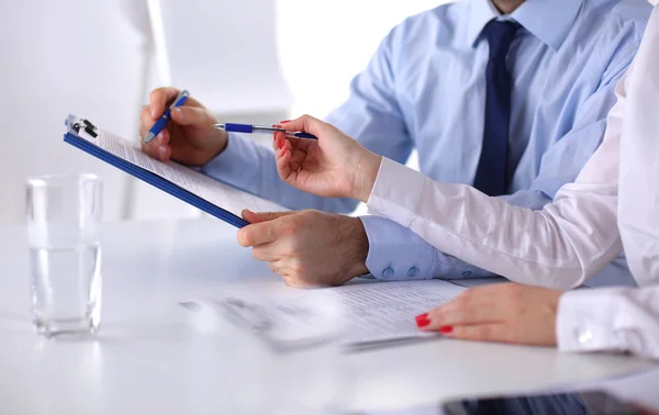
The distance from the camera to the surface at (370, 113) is 1.92 meters.
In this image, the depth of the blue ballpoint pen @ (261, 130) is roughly 1.46 meters.
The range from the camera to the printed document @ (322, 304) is 1.27 meters.
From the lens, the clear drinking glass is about 1.12 meters away.
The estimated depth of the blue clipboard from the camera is 1.33 meters.
